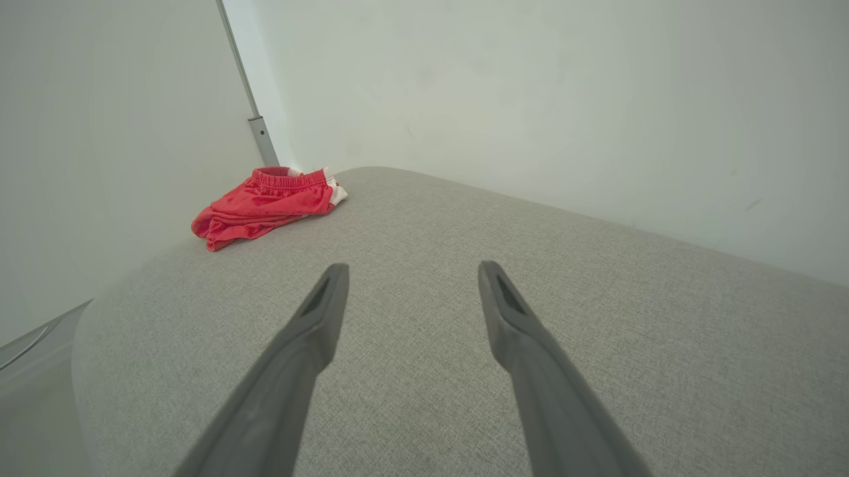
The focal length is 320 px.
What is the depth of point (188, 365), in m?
0.262
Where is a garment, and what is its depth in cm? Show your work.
Location: (262, 205)
Edge pixels: (191, 225), (333, 177)
Apparent size = sqrt((333 - 191)**2 + (225 - 177)**2) = 150 px
Actual size ~ 19.6 cm
Distance from the camera = focal length * actual size / apparent size = 320 * 19.6 / 150 = 41.8 cm
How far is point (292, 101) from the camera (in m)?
0.950
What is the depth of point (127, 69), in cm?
73.1
